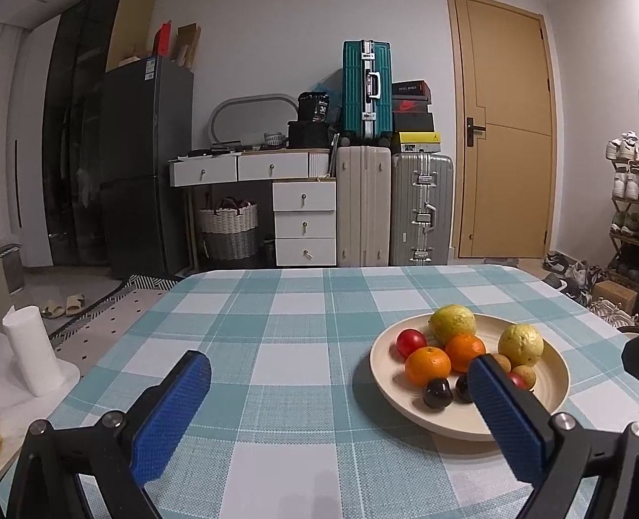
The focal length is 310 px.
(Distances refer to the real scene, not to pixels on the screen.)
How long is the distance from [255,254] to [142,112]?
139.9cm

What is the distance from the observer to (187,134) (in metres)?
2.218

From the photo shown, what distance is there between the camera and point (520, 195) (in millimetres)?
2284

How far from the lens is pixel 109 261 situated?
2161mm

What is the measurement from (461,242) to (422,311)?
88.50 inches

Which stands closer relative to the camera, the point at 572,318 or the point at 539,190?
the point at 572,318

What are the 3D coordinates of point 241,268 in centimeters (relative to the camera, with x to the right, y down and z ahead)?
(-54.1, 5.9, 209.9)

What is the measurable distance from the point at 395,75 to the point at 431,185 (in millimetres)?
1073

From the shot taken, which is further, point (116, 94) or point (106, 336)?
point (116, 94)

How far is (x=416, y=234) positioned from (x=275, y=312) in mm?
1496

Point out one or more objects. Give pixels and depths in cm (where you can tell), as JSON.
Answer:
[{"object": "cream plate", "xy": [556, 376], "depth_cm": 24.7}, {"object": "white paper roll", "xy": [30, 351]}, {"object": "checked tablecloth", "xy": [277, 457], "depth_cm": 22.0}]

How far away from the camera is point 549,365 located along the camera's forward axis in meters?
0.270

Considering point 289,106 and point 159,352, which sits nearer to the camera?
point 159,352

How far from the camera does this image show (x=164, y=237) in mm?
2011

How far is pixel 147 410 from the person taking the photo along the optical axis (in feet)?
0.236

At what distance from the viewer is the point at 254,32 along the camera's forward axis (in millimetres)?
2056

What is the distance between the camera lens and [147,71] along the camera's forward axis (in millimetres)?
1726

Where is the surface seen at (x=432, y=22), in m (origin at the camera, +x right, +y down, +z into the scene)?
(0.899, -1.989, 1.882)
